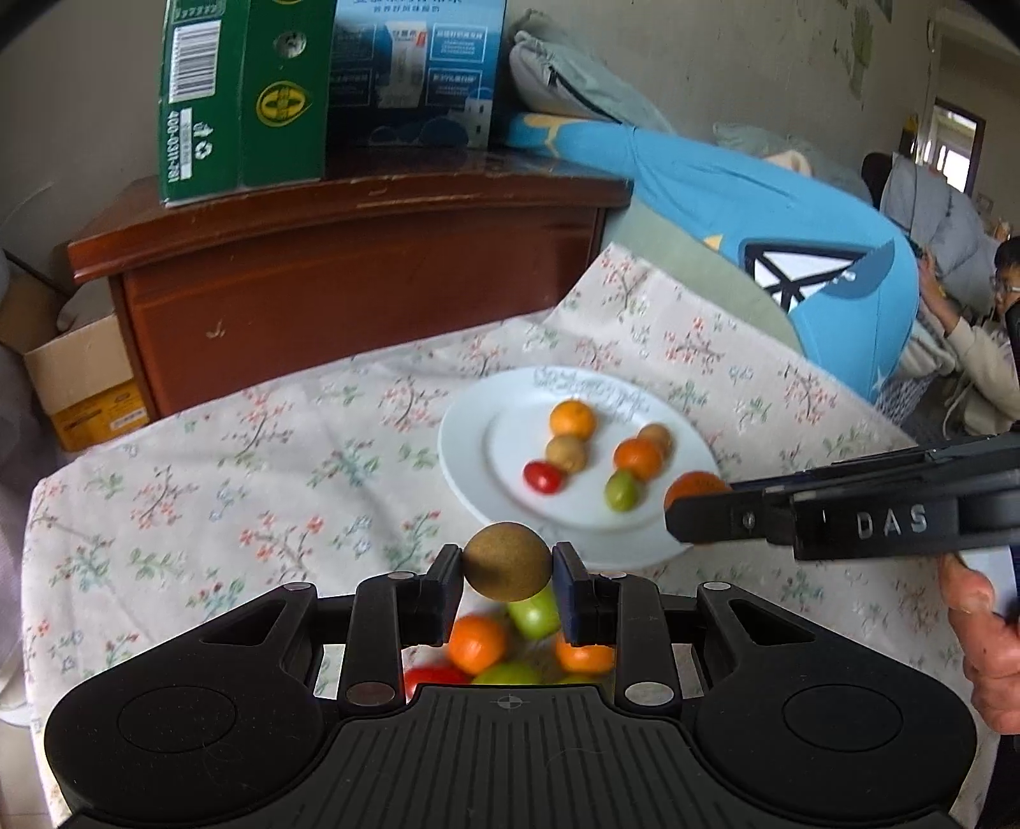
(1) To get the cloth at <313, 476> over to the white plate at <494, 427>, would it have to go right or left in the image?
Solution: right
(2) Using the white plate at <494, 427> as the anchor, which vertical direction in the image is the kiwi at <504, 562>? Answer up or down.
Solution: down
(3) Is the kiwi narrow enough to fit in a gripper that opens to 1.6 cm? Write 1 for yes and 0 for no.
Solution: 0
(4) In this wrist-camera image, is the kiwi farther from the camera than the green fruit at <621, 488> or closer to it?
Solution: closer
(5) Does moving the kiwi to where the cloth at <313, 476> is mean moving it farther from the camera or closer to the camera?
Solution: farther
